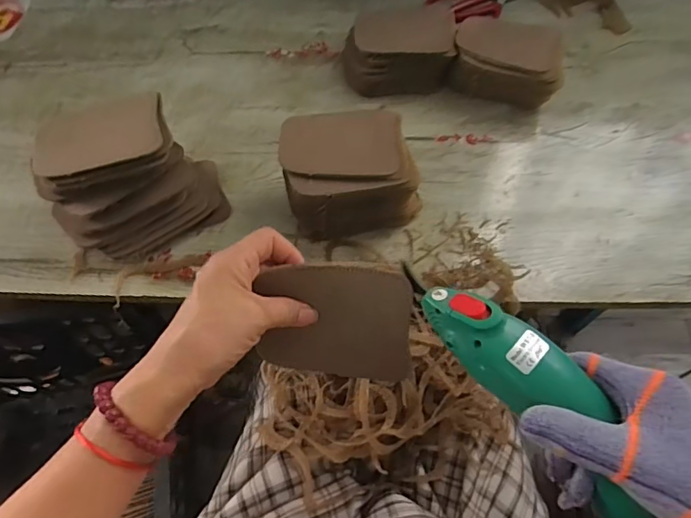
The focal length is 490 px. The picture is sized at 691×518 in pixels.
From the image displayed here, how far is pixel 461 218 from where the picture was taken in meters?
0.538

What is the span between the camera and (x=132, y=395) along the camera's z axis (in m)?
0.276

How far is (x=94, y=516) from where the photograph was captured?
0.266m

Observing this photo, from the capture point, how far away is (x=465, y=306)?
29.2 cm

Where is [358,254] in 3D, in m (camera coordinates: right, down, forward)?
(0.013, -0.004, 0.511)

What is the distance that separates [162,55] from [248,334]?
0.537 meters

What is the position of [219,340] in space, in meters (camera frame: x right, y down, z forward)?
(-0.075, 0.049, 0.289)

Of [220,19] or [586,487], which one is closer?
[586,487]

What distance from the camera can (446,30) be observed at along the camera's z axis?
62.0 cm

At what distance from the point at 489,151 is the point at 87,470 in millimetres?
519

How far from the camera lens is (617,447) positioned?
0.246 meters

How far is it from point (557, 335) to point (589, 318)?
74mm

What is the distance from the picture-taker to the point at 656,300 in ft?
1.619

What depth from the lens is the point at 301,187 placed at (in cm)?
46.8

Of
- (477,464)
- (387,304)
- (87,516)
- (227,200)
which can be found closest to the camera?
(87,516)

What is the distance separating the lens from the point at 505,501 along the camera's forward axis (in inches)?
16.75

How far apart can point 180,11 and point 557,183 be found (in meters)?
0.585

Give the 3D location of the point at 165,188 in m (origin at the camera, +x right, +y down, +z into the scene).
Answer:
(-0.177, -0.069, 0.476)

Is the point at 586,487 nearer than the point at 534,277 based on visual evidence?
Yes

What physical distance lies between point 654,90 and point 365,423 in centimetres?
58.9

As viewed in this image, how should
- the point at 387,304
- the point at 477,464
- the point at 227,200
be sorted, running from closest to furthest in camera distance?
the point at 387,304 → the point at 477,464 → the point at 227,200

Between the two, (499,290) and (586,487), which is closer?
(586,487)

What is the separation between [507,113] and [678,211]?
0.224 metres
